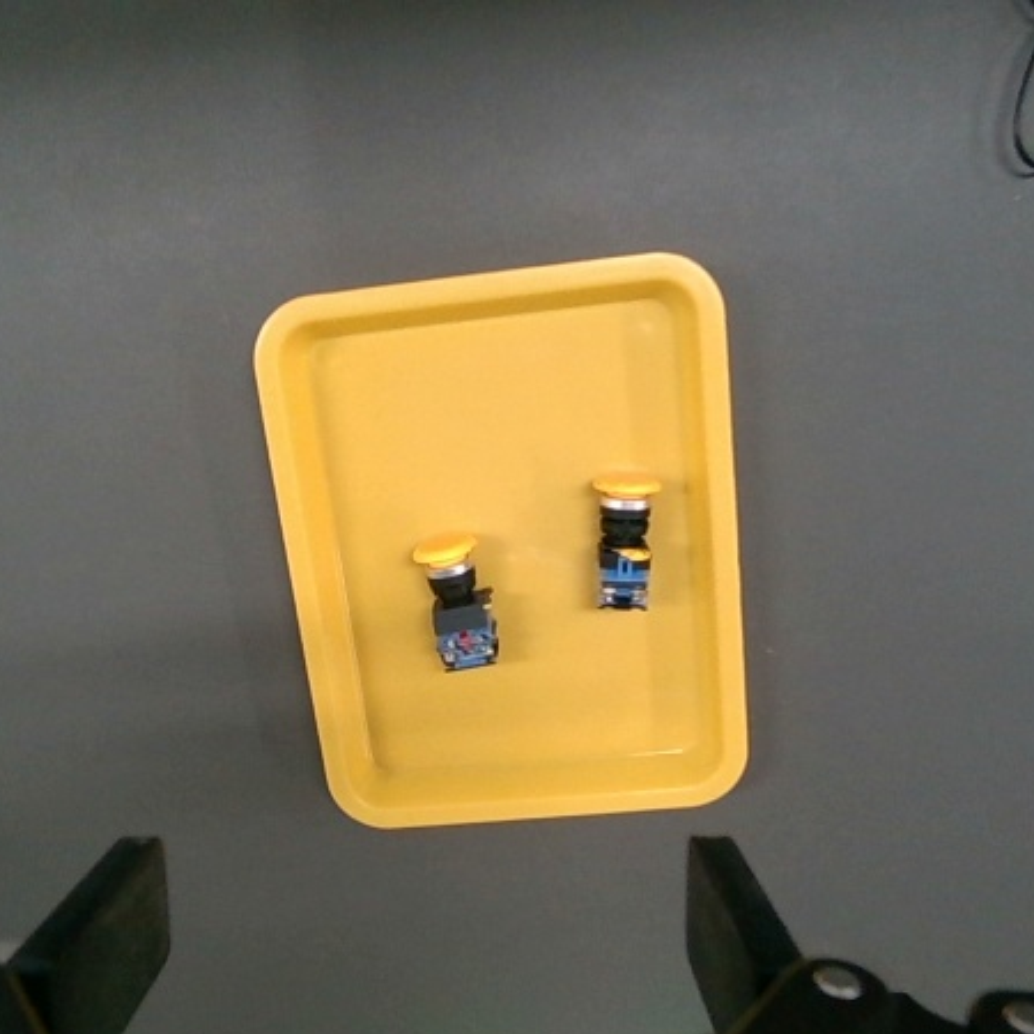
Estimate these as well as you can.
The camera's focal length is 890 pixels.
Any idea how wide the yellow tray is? For the yellow tray, the width is 0.26 metres.
